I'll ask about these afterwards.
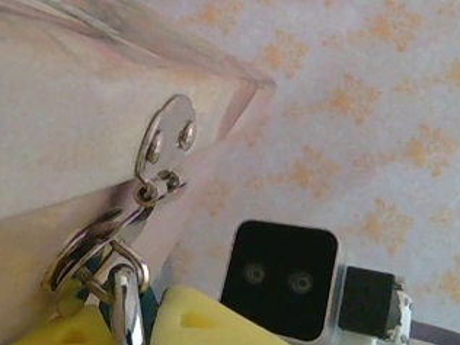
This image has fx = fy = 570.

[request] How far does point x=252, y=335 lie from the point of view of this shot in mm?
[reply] 80
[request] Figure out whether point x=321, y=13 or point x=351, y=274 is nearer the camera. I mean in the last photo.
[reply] point x=351, y=274
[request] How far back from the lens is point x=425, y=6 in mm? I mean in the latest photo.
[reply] 655
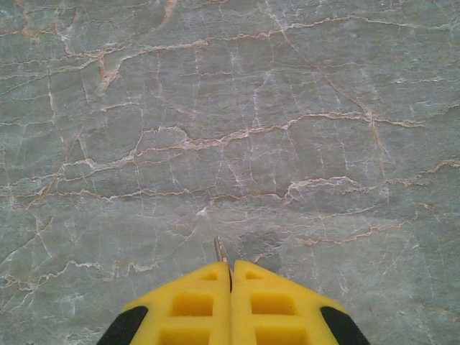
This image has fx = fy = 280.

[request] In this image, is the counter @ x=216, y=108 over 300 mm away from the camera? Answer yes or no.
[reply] No.
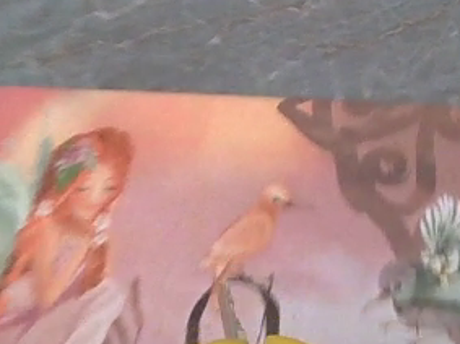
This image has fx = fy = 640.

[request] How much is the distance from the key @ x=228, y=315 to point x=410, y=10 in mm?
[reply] 166
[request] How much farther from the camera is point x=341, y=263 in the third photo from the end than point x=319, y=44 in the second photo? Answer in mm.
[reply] 46
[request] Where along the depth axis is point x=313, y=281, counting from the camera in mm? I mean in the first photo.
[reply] 224
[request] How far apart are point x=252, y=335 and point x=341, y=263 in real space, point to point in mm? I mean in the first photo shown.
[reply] 152
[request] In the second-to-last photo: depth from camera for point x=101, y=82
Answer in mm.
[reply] 183
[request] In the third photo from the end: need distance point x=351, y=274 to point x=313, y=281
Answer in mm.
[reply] 14
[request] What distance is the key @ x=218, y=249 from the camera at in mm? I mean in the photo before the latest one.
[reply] 149
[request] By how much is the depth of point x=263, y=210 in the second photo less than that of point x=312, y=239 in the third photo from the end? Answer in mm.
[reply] 76
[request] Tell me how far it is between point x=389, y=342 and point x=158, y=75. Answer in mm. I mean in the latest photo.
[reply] 199
